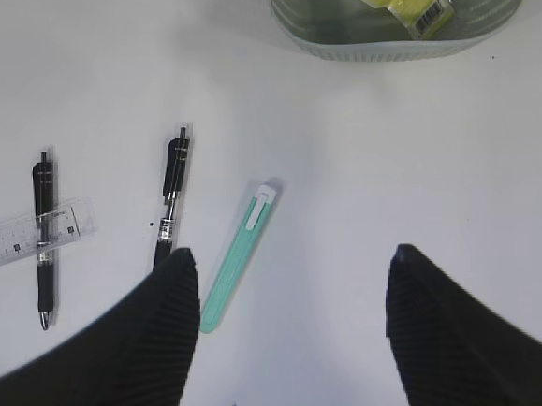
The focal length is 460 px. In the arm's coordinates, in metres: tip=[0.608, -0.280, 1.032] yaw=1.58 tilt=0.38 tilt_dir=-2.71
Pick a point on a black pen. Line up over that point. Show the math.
Black pen: pixel (178, 144)
Going straight down, the gripper lands at: (333, 170)
Offset right in the picture ≈ -0.123 m
Offset up in the picture ≈ 0.021 m
Picture right, in the arm's axes = (cos(yaw), sin(yaw)) = (cos(1.58), sin(1.58)) = (-0.009, 1.000)
Picture up, in the arm's axes = (-sin(yaw), cos(yaw)) = (-1.000, -0.009)
Move = offset right × picture right + offset up × picture up = -0.123 × (-0.009, 1.000) + 0.021 × (-1.000, -0.009) = (-0.020, -0.123) m
Target = tip + move = (0.608, -0.280) + (-0.020, -0.123) = (0.588, -0.403) m
Length of the move = √((-0.020)² + (-0.123)²) = 0.125 m
Lined up before moving (within 0.02 m)? 0.125 ≥ 0.02, so no
